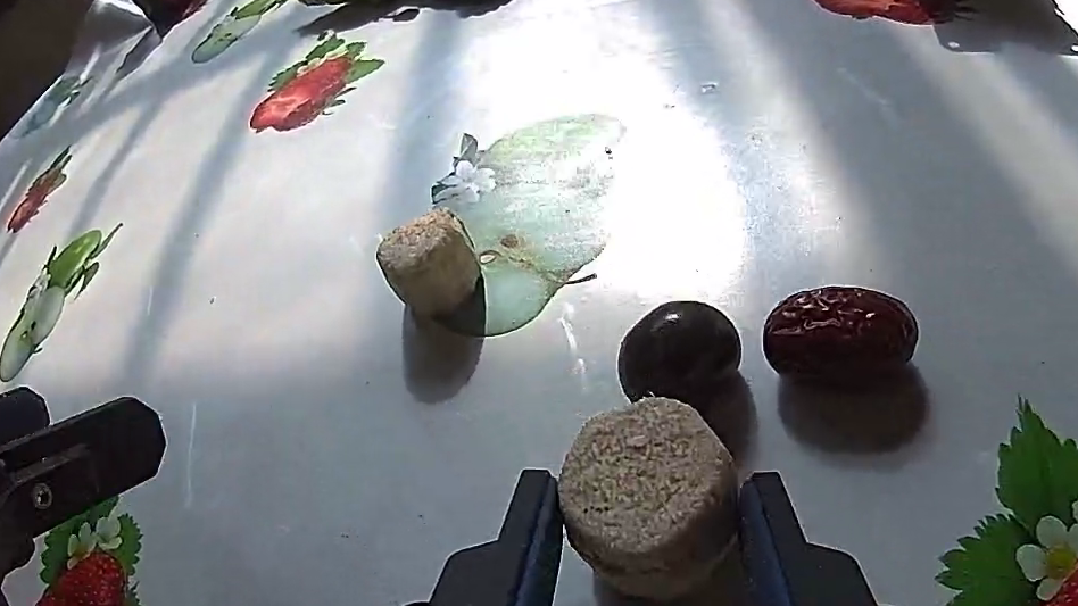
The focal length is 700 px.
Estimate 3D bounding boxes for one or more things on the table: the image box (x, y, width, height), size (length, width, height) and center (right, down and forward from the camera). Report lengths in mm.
- dried red date: [763, 285, 156, 100], [31, 18, 18], [62, 9, 136] mm

